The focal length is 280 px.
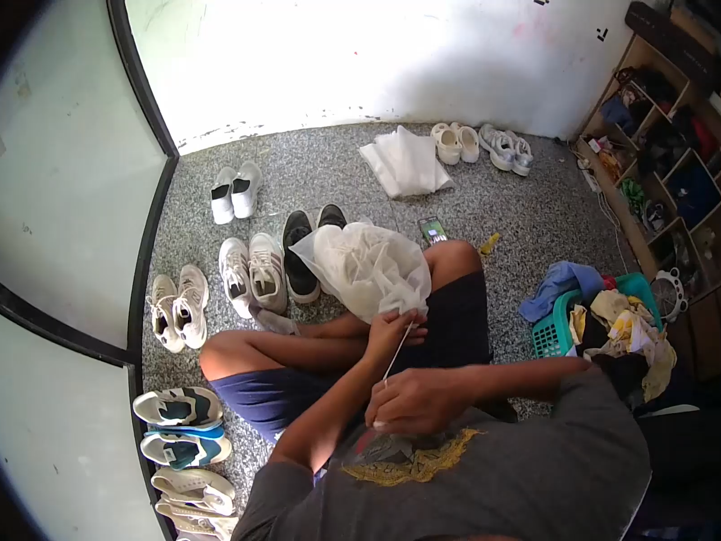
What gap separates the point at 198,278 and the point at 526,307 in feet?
3.381

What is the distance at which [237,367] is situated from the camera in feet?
1.577

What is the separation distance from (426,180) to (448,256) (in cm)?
43.9

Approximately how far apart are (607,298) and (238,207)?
1157 millimetres

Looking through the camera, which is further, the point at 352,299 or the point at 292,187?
the point at 292,187

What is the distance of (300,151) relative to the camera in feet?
3.466

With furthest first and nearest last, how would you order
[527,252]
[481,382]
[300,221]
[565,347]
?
1. [527,252]
2. [300,221]
3. [565,347]
4. [481,382]

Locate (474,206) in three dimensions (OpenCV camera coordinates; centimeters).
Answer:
(43.7, -24.8, 97.8)

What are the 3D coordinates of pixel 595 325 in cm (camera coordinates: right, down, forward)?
(63.6, 15.0, 53.9)

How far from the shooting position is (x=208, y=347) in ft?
1.622

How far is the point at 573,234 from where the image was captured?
0.958 metres

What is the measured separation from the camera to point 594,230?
0.979 meters

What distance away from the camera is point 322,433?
15.19 inches

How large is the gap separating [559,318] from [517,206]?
23.82 inches

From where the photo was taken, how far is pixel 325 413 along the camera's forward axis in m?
0.395

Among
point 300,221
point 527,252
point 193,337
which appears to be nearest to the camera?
point 193,337

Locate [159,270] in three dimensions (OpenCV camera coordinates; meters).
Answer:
(-0.726, -0.002, 0.801)

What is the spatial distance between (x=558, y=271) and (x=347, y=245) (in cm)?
58.4

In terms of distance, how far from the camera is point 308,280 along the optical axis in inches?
27.95

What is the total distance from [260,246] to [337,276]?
316 mm

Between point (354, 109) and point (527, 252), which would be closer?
point (527, 252)

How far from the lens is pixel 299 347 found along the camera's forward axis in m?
0.534

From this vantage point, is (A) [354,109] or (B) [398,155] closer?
(B) [398,155]
